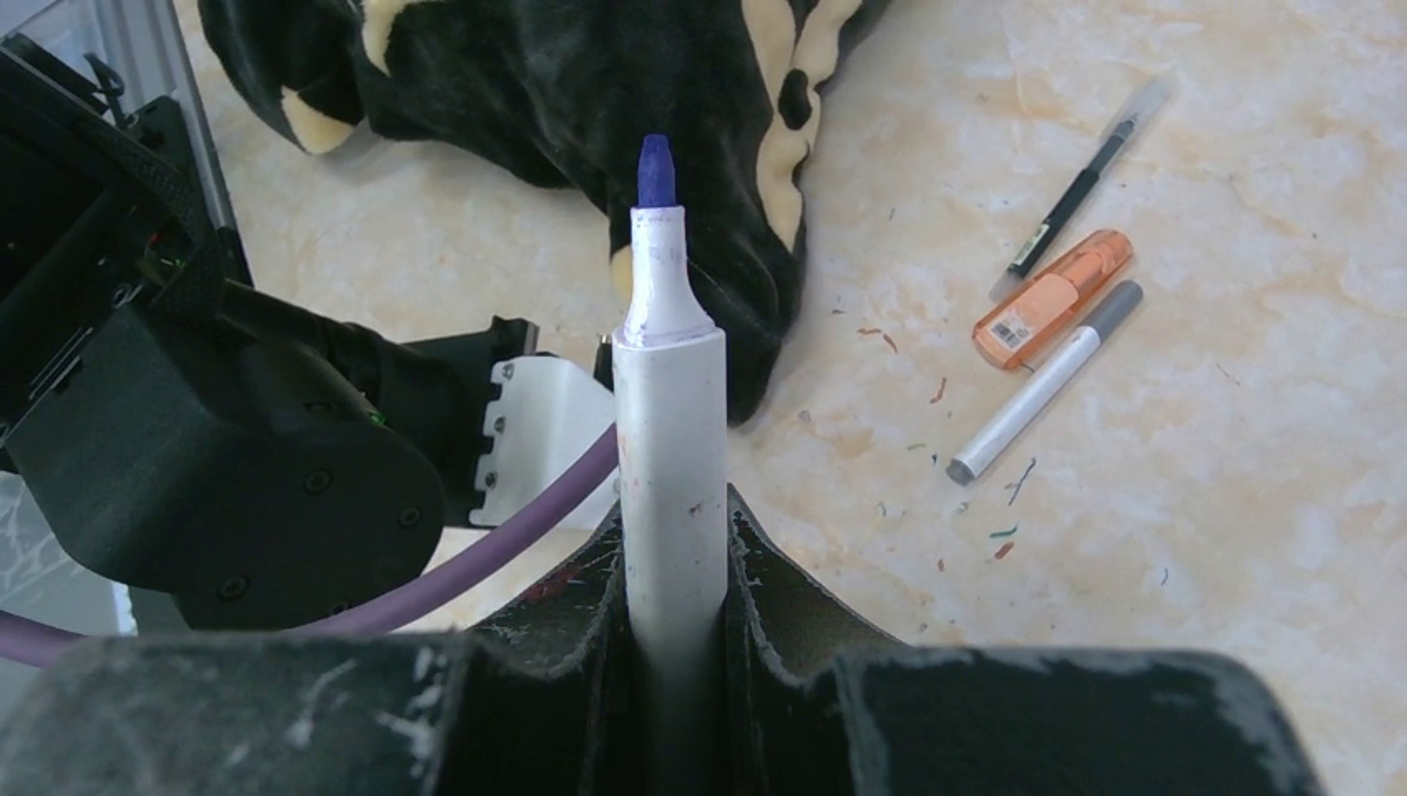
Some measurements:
To be horizontally centred in the photo, the short orange marker at (1027, 319) would need to move left.
to get centred horizontally in the frame, the white marker at (1105, 315) needs to go left.
